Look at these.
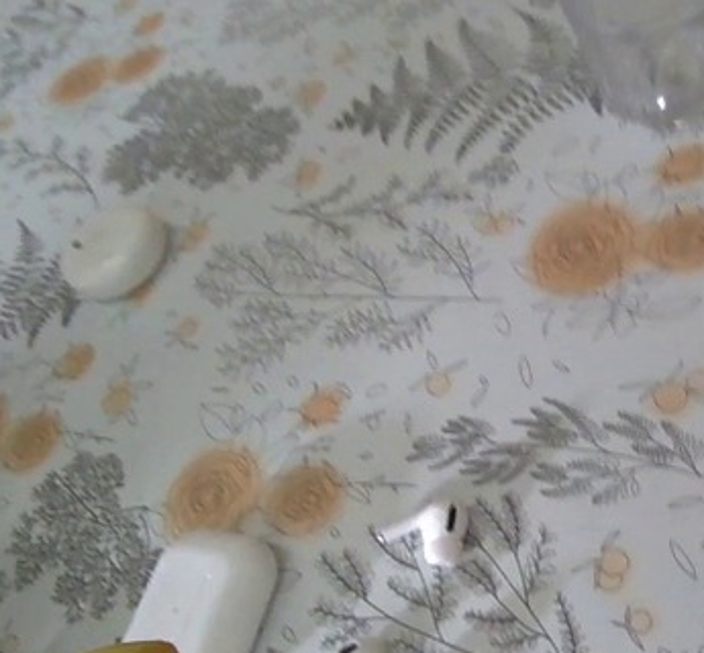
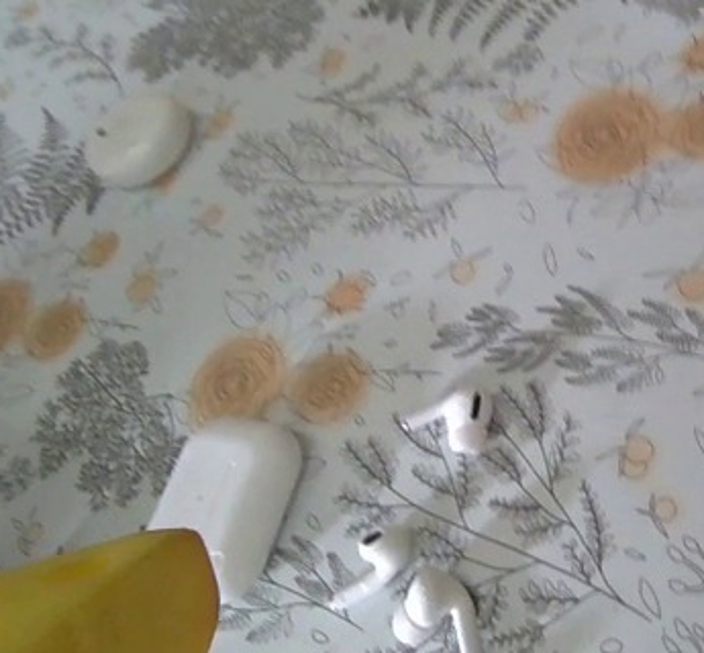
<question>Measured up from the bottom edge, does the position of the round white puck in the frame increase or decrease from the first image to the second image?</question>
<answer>increase</answer>
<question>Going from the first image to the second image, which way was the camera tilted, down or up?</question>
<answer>down</answer>
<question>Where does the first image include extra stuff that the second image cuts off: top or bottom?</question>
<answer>top</answer>
